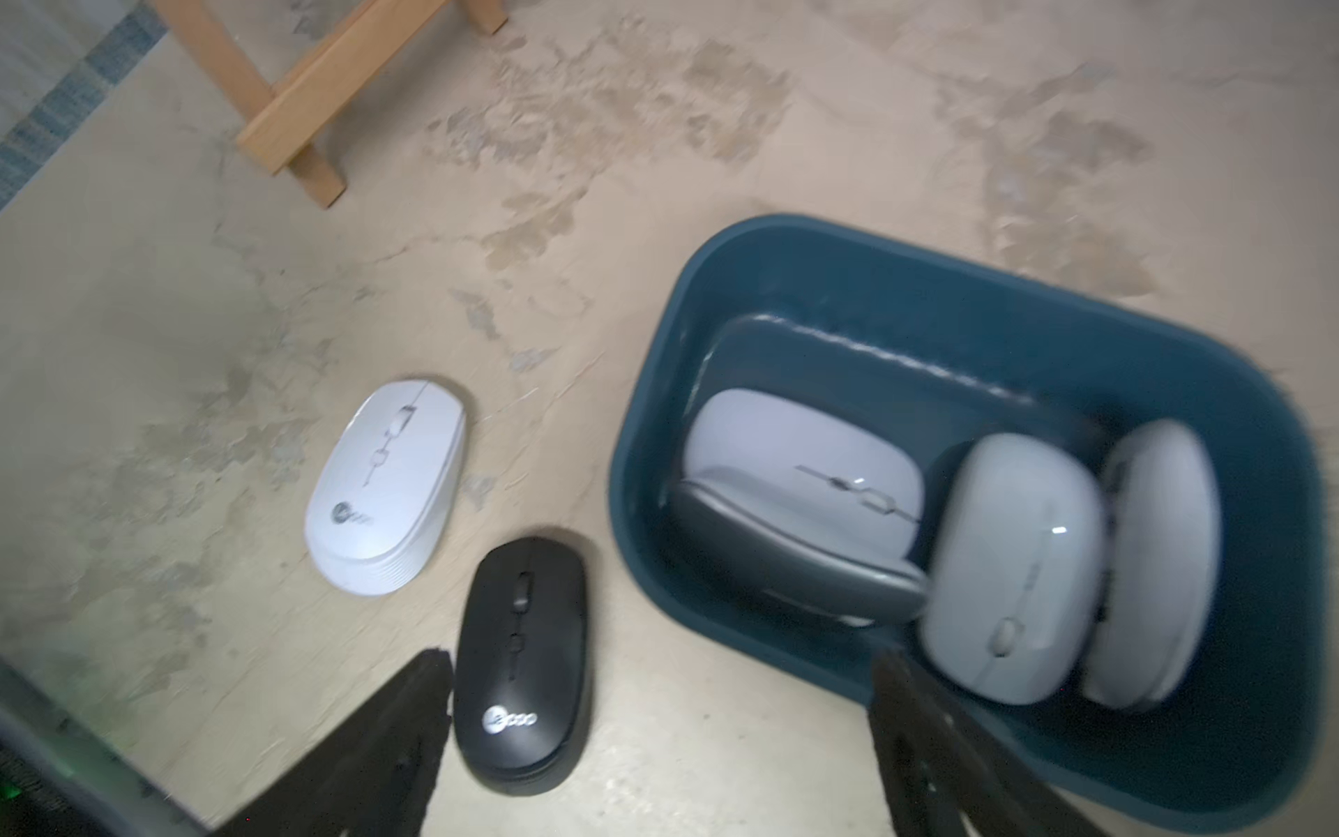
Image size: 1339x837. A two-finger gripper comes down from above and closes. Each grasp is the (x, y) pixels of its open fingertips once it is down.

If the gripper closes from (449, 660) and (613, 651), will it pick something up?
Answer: Yes

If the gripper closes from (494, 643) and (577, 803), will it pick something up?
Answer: No

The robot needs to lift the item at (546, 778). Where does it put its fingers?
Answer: [[446, 661], [616, 649]]

